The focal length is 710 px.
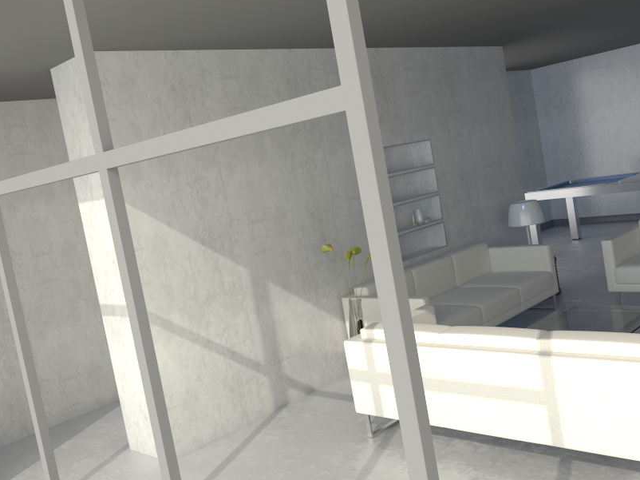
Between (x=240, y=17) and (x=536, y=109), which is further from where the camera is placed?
(x=536, y=109)

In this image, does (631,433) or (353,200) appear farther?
(353,200)

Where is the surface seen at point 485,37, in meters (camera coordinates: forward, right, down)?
(6.44, 1.53, -1.86)

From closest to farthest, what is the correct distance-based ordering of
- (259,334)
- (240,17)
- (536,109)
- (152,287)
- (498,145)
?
(240,17)
(152,287)
(259,334)
(498,145)
(536,109)

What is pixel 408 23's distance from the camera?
5.01 meters

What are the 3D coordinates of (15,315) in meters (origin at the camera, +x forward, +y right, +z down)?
(2.83, -1.20, 0.30)

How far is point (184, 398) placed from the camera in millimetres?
4479

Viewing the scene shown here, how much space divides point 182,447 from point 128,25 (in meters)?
2.53

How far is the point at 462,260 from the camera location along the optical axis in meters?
6.20

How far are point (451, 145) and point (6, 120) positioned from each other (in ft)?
12.4

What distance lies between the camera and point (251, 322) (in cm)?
487

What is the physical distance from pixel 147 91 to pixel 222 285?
133 cm

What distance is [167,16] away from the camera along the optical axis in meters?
3.62

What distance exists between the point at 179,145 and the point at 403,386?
839 mm

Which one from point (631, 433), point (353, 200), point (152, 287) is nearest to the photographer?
point (631, 433)

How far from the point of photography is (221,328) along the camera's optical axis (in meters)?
4.69

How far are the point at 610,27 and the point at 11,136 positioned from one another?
586 centimetres

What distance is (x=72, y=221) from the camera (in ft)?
18.8

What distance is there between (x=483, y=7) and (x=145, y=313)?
3692mm

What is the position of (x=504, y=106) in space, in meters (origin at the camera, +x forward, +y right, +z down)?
(7.27, 1.92, -1.38)

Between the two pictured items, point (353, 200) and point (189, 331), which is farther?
point (353, 200)

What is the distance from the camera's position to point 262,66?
503cm

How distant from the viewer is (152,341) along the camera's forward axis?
2162 millimetres
